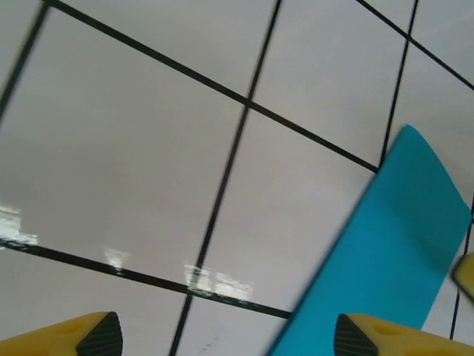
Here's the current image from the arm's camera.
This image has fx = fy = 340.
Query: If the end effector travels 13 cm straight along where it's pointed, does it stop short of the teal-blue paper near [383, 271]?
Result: no
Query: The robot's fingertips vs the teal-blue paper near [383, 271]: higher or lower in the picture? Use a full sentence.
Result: The robot's fingertips are lower in the picture.
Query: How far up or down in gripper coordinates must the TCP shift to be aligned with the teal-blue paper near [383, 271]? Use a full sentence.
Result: The TCP, moving up or down in the end effector's frame to center on the teal-blue paper near [383, 271], needs to go 5.9 cm down.
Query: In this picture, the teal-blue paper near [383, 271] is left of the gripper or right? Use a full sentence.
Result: The side of the gripper that the teal-blue paper near [383, 271] is on is the right.
